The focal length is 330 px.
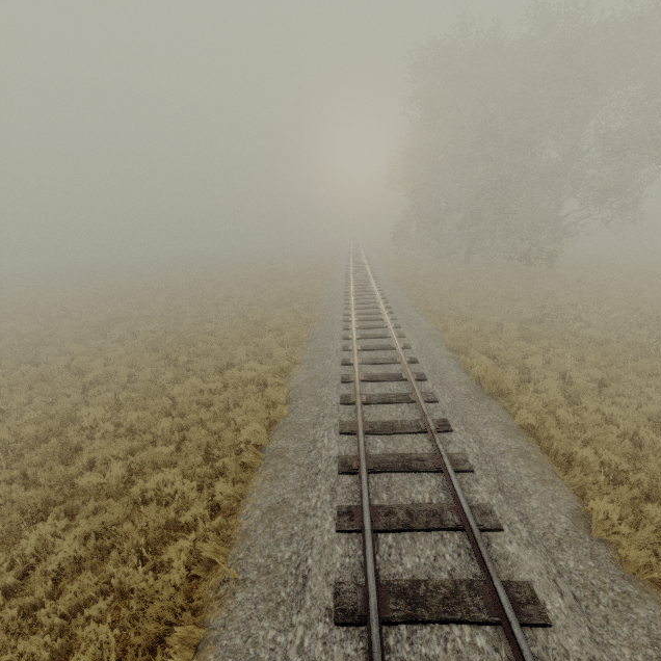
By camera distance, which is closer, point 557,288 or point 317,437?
point 317,437

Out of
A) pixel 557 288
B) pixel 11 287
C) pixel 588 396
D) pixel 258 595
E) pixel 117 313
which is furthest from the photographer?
pixel 11 287

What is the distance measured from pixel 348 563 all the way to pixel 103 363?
13.1 meters

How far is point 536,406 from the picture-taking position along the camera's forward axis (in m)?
8.49

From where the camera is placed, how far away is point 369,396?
29.0 ft

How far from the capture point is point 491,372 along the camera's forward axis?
923 centimetres

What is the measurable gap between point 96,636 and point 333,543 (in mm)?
3215

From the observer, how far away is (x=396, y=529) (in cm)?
504

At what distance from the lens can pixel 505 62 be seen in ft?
79.0

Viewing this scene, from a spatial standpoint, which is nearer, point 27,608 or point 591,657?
point 591,657

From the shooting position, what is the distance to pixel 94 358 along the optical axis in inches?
527

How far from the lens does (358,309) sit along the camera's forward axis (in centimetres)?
1748

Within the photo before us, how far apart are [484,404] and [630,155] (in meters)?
28.8

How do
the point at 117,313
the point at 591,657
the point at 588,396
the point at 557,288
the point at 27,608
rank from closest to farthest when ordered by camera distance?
1. the point at 591,657
2. the point at 27,608
3. the point at 588,396
4. the point at 117,313
5. the point at 557,288

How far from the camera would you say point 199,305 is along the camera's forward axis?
73.1 ft

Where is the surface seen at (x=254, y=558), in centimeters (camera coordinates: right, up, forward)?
(-114, -340, 496)

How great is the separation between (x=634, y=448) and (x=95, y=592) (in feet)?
33.7

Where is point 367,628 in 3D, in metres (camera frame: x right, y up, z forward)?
(0.42, -3.43, 3.83)

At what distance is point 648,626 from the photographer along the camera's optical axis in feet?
12.8

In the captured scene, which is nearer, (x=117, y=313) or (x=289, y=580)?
(x=289, y=580)

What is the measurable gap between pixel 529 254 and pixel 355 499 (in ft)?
78.2
